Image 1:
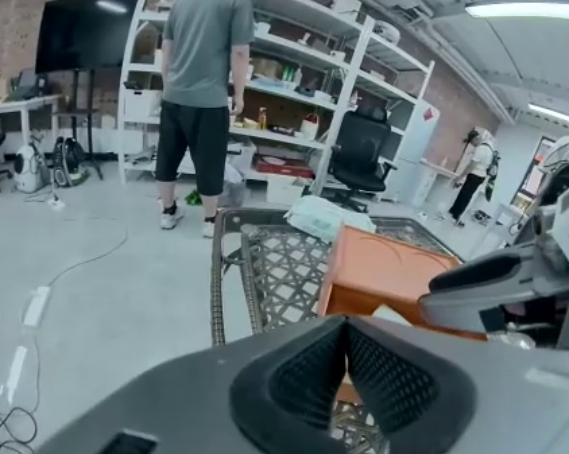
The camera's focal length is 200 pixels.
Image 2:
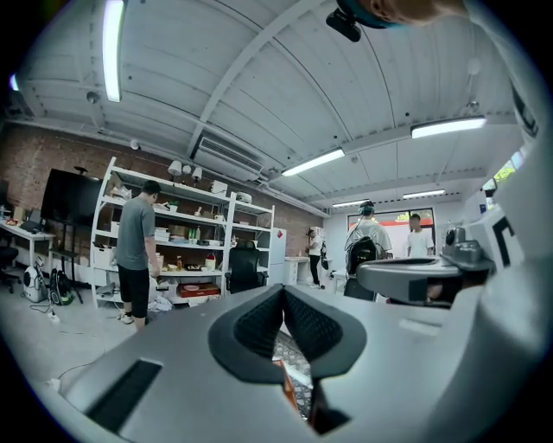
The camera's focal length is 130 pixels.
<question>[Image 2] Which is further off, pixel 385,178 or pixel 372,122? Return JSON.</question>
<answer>{"result": "pixel 385,178"}</answer>
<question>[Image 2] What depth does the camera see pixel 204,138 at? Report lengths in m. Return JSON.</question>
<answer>{"result_m": 1.70}</answer>
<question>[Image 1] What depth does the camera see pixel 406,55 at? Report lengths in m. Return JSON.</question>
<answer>{"result_m": 1.45}</answer>
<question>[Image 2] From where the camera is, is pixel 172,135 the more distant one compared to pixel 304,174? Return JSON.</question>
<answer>{"result": false}</answer>
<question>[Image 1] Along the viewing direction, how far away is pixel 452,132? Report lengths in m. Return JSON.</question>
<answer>{"result_m": 2.67}</answer>
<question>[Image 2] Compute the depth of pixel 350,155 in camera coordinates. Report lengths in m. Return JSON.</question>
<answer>{"result_m": 2.13}</answer>
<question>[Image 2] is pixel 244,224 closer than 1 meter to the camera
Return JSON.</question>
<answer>{"result": false}</answer>
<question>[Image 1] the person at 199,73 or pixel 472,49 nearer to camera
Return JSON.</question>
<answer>{"result": "person at 199,73"}</answer>
